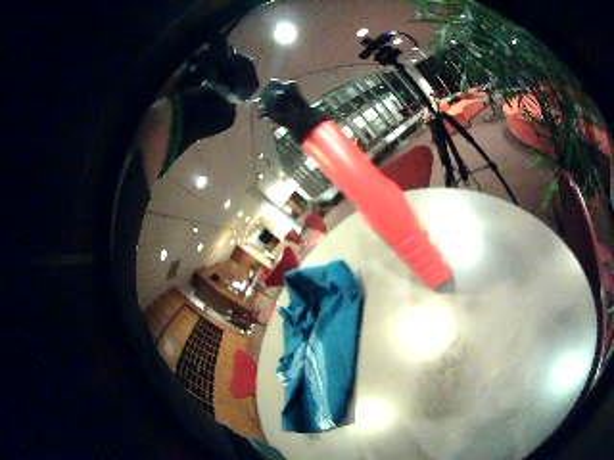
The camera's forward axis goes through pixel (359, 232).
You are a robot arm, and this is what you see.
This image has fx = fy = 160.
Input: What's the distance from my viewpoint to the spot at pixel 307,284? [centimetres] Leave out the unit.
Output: 31.2
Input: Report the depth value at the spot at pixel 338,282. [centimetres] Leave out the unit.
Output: 28.9
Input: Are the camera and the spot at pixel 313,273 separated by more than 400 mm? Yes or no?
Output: No
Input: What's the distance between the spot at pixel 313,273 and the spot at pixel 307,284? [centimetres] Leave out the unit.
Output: 3.2
